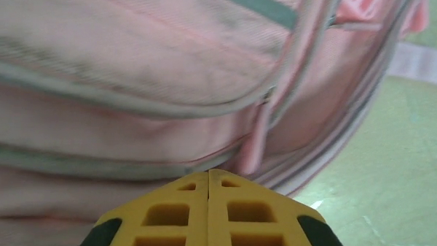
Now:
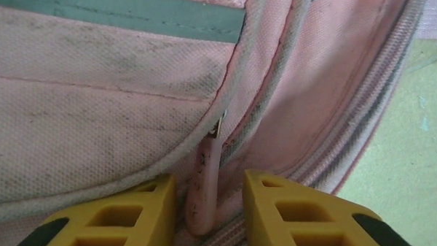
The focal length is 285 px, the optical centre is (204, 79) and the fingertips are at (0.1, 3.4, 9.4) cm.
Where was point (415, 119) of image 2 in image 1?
[406, 113]
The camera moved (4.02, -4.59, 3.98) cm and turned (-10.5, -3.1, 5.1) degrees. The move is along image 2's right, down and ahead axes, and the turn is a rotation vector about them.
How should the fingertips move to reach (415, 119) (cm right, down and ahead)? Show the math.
In image 1: (406, 113)
Lens distortion: small
Corrected for the turn = (406, 113) rotated by (10.5, 3.1, -5.1) degrees = (430, 41)
Shift in y = 41 − 119 = -78 px
Pixels from centre = 41 − 79 = -38 px
Depth = (focal length × move down − pixels from centre × move ahead) / shift = (285 × (-4.59) − (-38) × 3.98) / (-78) = (-1308.15 − (-151.24)) / (-78) = -1156.91 / (-78) = 14.8 cm
Right of the camera ≈ 11.1 cm
Down from the camera ≈ 2.1 cm
Offset = (right, down, depth) − fingertips = (11.1, 2.1, 14.8) − (0.1, 3.4, 9.4) = (11.0, -1.3, 5.4) cm
Is that point where the fingertips would close? no
